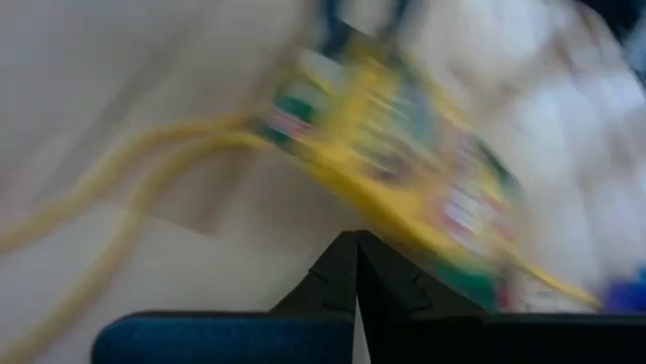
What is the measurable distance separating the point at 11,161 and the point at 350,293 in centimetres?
9.7

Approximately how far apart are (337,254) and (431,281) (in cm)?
2.5

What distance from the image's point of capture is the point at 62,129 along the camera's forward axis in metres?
0.10

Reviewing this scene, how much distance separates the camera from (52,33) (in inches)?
4.27

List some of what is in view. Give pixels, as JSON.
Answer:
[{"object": "blurred box", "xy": [405, 152]}, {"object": "thin yellow rubber band", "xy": [108, 168]}]

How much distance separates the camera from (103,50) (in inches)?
4.49

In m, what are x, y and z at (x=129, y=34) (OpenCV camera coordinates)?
(-0.074, -0.057, 0.122)

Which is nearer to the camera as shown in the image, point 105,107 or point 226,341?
point 226,341

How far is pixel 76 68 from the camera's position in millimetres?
106

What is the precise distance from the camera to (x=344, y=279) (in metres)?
0.07

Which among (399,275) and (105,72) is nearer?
(399,275)

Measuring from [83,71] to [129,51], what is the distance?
1.8 cm

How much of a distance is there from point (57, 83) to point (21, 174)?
0.03 m

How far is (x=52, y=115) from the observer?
9.7 centimetres

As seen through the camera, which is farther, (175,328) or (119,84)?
(119,84)

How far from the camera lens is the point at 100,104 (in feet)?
0.34

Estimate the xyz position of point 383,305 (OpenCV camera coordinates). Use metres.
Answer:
(0.013, 0.027, 0.073)

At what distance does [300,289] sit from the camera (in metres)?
0.07
